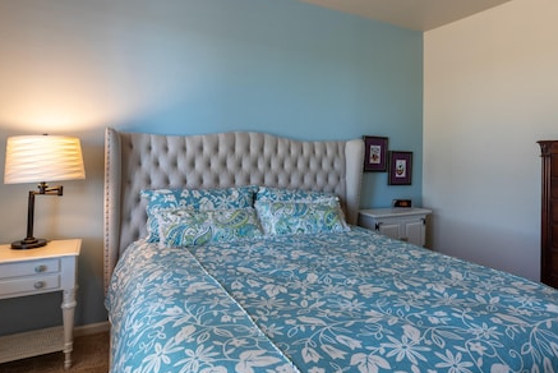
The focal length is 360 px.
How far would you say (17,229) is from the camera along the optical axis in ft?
8.14

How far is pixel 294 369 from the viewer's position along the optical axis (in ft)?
3.06

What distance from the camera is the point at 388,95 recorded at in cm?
364

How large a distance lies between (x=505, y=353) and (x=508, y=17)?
310 centimetres

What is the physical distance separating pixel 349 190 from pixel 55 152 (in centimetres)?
227

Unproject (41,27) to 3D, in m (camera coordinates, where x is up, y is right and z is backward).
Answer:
(1.04, -1.53, -2.43)

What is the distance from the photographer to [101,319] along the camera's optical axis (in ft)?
8.95

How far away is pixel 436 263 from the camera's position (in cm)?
186

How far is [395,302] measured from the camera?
136 centimetres

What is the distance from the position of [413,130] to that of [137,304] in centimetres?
327

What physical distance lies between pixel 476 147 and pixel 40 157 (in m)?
3.44

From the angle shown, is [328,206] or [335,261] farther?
[328,206]

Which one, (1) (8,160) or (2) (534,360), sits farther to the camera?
(1) (8,160)

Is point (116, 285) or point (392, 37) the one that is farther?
point (392, 37)

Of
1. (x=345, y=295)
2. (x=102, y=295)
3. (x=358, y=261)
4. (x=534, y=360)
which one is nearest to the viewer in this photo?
(x=534, y=360)

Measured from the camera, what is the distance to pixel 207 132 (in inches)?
115

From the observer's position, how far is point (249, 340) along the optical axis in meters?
1.09

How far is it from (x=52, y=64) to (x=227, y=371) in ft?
7.89

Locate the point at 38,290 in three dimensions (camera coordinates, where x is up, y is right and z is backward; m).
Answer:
(-0.56, -1.31, -2.18)

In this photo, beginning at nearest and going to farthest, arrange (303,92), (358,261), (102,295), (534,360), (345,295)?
(534,360) → (345,295) → (358,261) → (102,295) → (303,92)

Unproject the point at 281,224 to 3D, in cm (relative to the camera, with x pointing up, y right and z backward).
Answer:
(-25, 3, -254)

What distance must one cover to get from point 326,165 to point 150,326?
228 centimetres

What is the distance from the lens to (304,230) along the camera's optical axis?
2.55 m
